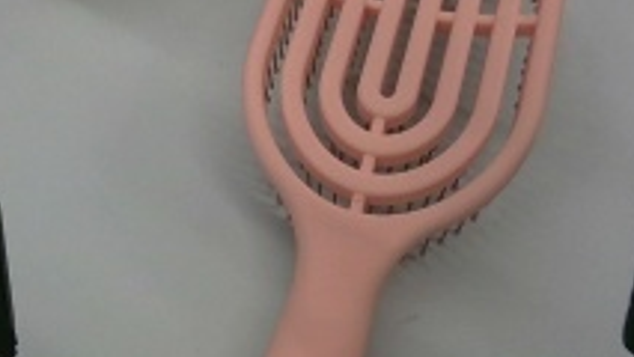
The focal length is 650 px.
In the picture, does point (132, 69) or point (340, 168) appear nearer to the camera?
point (340, 168)

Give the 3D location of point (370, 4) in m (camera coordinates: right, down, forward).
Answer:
(0.014, -0.045, 0.171)

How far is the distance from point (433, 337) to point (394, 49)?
0.07 meters

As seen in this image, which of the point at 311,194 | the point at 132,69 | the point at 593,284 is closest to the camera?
the point at 311,194

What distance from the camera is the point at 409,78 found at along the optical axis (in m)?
0.16

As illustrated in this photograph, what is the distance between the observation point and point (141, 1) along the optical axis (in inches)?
8.19

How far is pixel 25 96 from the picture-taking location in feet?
0.63

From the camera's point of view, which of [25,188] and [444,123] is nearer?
[444,123]

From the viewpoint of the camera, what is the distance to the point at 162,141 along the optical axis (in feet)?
0.62

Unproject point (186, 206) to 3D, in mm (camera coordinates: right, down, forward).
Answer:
(-37, 8, 180)

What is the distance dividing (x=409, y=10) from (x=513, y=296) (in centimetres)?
8.1

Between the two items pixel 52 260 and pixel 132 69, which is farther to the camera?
pixel 132 69

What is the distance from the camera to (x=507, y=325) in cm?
17.1

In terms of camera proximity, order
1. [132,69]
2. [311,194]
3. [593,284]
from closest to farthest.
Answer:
[311,194] → [593,284] → [132,69]

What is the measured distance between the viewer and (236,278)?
0.567 ft

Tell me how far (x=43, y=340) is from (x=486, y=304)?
4.59 inches

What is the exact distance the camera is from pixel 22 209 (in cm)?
17.8

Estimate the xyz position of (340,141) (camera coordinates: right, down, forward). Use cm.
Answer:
(0.5, -0.9, 15.9)

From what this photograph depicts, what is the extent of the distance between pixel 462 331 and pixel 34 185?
0.411 ft

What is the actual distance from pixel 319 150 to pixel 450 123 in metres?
0.04

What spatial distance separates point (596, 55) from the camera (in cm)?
20.6

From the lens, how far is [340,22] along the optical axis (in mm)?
168
